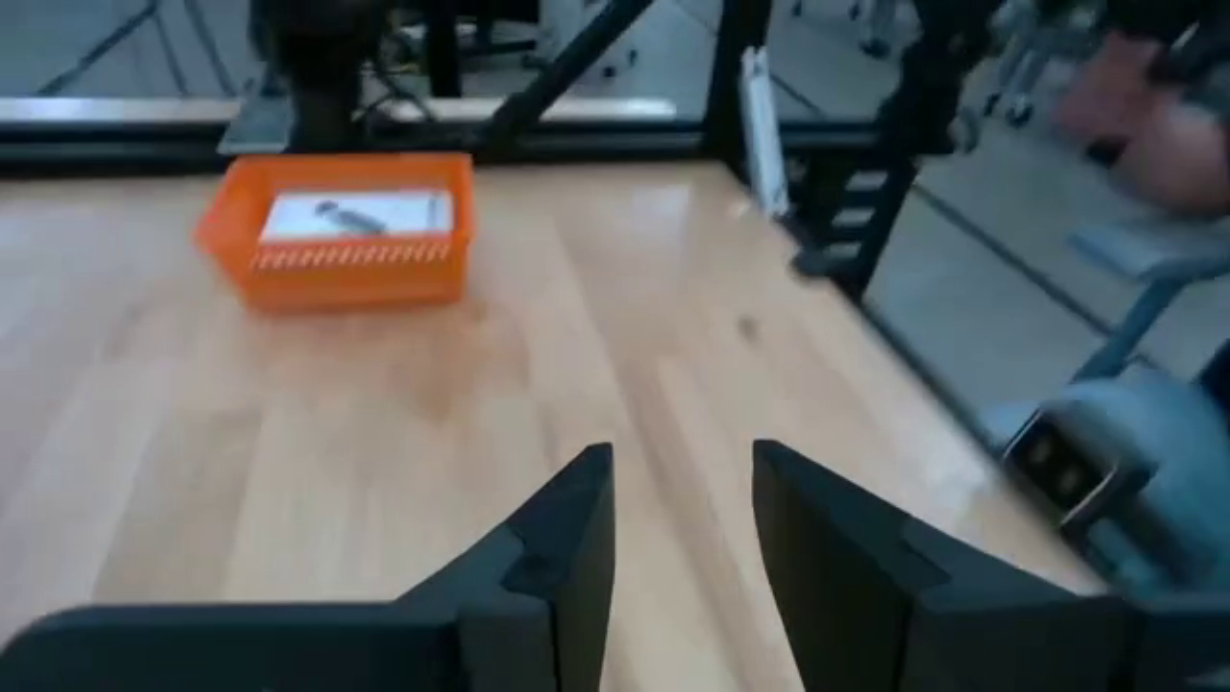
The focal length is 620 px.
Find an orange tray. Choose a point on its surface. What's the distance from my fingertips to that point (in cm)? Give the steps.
Where the fingertips would meet: pixel (678, 461), depth ≈ 11.0 cm
Orange tray: pixel (387, 270), depth ≈ 37.5 cm
Ahead = object depth - fingertip depth = 37.5 - 11.0 = 26.5 cm
Right of the fingertips ≈ -15.1 cm
Down from the fingertips ≈ -6.9 cm
Distance = √(ahead² + right² + down²) = √(26.5² + (-15.1)² + (-6.9)²) = 31.3 cm
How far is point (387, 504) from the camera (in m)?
0.28
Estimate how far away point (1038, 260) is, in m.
2.35
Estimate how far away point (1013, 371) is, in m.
1.81
